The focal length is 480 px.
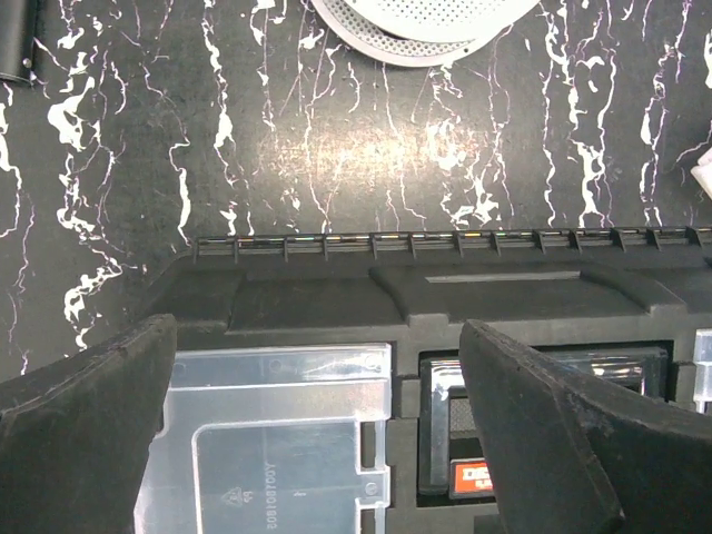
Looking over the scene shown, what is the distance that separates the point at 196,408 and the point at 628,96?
1.440 feet

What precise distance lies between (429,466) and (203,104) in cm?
31.8

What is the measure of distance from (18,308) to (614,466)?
1.471ft

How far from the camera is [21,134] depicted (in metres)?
0.366

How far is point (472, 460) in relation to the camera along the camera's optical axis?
0.234 meters

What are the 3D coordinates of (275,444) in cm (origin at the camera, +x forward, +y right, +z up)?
(21.6, -3.7, -8.1)

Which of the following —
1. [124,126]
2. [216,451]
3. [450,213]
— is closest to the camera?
[216,451]

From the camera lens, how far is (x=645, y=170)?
1.473 ft

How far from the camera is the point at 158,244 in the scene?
0.394m

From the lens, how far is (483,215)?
17.04 inches

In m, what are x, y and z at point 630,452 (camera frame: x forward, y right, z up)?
(0.071, 0.039, -0.026)

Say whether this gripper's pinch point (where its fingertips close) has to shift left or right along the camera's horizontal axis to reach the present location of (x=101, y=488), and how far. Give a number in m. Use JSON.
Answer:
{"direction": "left", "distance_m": 0.041}

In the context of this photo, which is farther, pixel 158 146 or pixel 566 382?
pixel 158 146

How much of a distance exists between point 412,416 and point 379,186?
9.26 inches

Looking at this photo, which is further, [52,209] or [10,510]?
[52,209]

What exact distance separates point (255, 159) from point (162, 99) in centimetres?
8.8

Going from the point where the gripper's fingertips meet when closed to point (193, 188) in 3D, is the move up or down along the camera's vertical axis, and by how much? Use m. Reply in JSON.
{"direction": "up", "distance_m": 0.084}

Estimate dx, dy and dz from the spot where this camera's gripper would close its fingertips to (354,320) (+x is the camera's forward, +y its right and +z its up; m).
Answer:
(0.073, 0.012, -0.006)

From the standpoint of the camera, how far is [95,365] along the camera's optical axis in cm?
9.7

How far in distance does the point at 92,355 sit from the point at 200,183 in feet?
1.017

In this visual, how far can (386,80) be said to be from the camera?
0.404m

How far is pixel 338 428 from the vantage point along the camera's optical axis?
220mm

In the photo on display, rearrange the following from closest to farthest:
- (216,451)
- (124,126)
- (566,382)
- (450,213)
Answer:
(566,382) < (216,451) < (124,126) < (450,213)

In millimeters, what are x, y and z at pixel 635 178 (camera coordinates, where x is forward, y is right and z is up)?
(448, 251, 80)

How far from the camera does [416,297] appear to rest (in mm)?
241

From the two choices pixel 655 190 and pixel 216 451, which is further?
pixel 655 190

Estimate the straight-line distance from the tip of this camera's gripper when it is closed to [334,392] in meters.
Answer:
0.078
